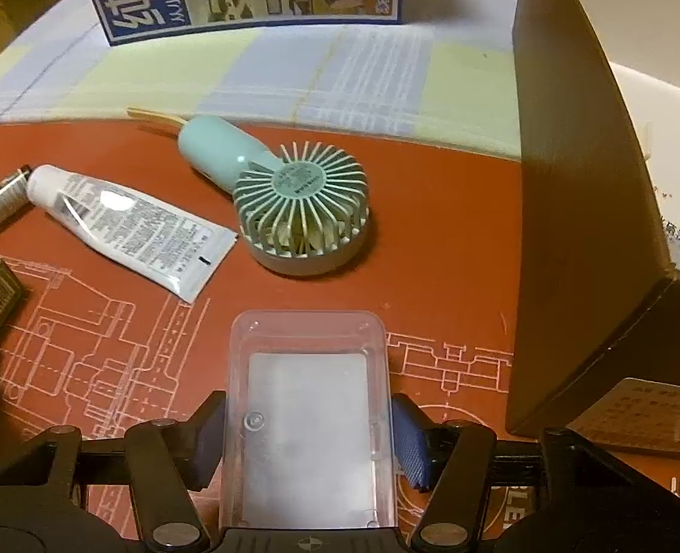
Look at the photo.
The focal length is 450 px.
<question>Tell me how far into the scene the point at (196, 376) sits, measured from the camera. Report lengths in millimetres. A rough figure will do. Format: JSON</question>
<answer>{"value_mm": 189}</answer>
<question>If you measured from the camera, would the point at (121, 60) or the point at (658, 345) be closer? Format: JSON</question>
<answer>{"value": "point at (658, 345)"}</answer>
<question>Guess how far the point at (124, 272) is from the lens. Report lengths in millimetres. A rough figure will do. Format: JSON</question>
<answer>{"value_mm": 220}</answer>
